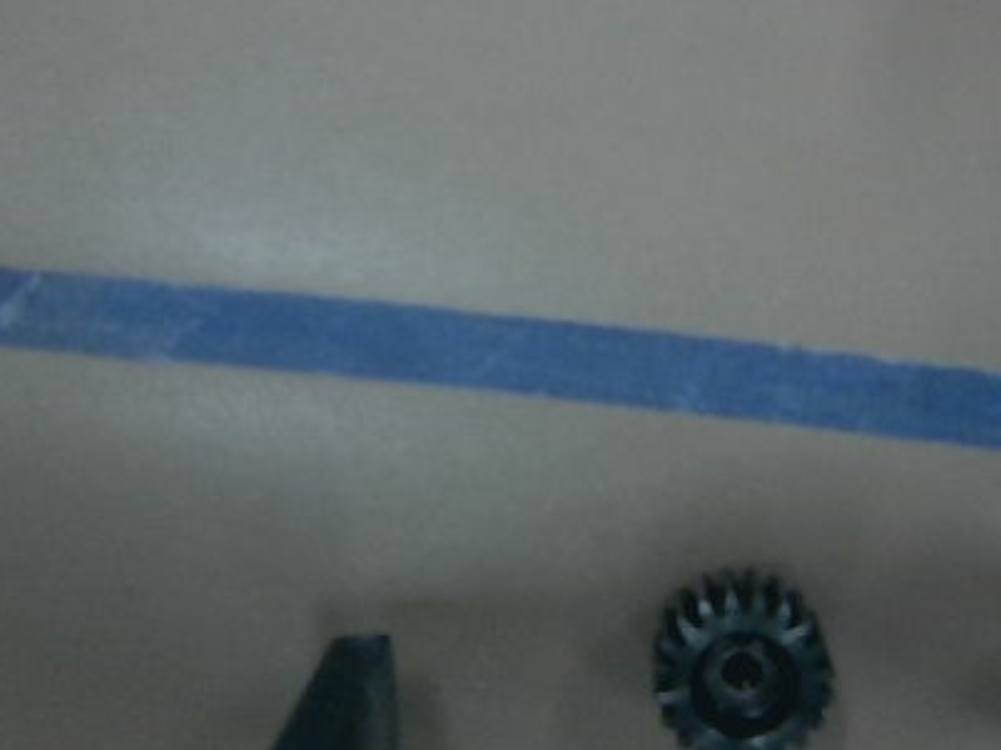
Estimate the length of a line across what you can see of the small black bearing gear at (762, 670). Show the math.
Physical size ≈ 2.2 cm
Endpoints: (656, 670), (832, 670)
Apparent size = 832 - 656 = 176 px
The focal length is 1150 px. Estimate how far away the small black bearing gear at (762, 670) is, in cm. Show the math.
Distance from the camera = focal length × physical size / apparent size = 1150 × 2.2 / 176 = 14.4 cm
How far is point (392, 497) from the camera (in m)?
0.149
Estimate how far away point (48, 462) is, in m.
0.148
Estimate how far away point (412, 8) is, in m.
0.147
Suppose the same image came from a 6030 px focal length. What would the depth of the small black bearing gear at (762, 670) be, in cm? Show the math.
Distance from the camera = focal length × physical size / apparent size = 6030 × 2.2 / 176 = 75.4 cm
